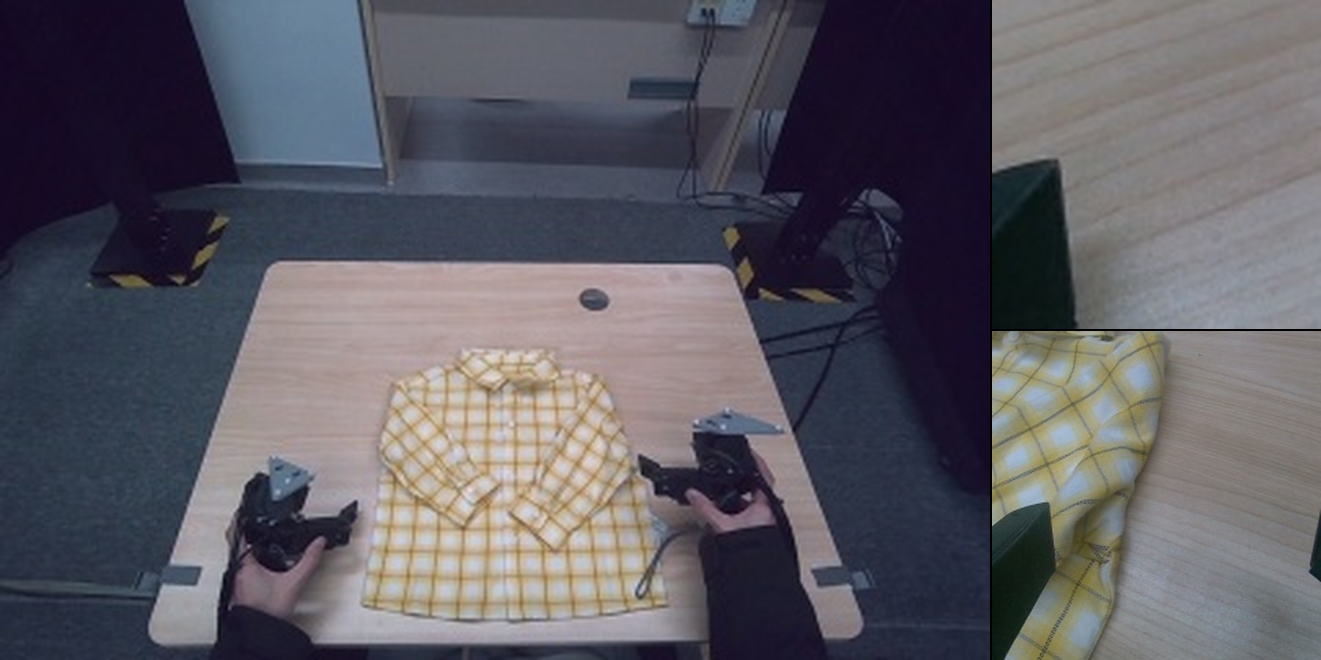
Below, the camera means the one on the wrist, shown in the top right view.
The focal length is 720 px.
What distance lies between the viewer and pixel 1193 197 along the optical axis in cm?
11.0

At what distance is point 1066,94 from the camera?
0.123m

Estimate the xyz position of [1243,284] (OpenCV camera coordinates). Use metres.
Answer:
(0.013, 0.017, 0.103)

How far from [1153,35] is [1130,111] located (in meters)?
0.015

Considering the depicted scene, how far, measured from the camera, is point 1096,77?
123 mm

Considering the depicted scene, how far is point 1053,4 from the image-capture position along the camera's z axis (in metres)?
0.132

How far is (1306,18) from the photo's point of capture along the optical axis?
0.123 metres

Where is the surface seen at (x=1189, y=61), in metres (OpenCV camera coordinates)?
(0.006, -0.017, 0.122)

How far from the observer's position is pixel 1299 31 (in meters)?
0.122

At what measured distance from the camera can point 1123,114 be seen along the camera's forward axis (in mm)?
119

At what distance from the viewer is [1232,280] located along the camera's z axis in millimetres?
103

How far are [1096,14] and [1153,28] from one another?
10mm

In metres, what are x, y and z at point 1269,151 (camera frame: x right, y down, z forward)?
(0.018, -0.002, 0.112)

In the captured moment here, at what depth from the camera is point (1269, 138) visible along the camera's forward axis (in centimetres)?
11.3
